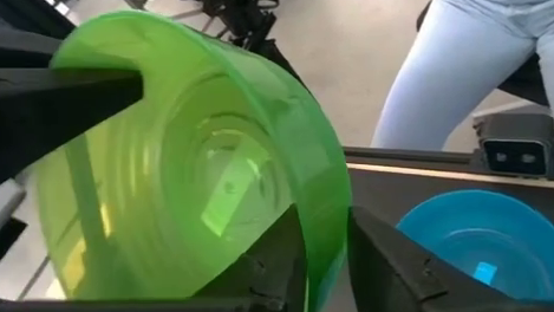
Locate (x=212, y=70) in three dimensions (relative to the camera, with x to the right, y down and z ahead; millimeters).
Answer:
(-23, -30, 135)

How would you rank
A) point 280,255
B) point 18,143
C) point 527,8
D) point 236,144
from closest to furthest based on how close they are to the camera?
1. point 280,255
2. point 18,143
3. point 236,144
4. point 527,8

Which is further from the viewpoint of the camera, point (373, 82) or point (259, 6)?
point (373, 82)

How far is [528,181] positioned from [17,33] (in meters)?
0.33

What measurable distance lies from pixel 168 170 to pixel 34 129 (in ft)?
0.17

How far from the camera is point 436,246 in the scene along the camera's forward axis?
30.2cm

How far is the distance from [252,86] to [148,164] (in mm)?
88

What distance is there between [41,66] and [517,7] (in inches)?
26.35

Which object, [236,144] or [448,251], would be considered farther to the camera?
[448,251]

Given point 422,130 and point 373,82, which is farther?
point 373,82

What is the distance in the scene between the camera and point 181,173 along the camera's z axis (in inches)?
6.37

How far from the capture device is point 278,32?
2.38 m

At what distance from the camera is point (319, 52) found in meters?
2.01

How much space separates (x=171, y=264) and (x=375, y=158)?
0.28 metres

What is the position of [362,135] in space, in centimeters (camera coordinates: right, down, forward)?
(33.9, -8.2, 151.2)

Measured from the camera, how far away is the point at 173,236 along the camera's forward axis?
0.530 feet

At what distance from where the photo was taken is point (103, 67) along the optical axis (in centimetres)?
13.5

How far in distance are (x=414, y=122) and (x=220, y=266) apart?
0.69 metres

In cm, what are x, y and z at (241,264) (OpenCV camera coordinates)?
(-0.6, 2.0, 7.0)

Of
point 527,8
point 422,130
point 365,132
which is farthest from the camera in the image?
point 365,132

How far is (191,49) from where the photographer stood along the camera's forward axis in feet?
0.41

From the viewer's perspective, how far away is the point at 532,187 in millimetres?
290

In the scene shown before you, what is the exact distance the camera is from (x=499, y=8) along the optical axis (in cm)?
59.5
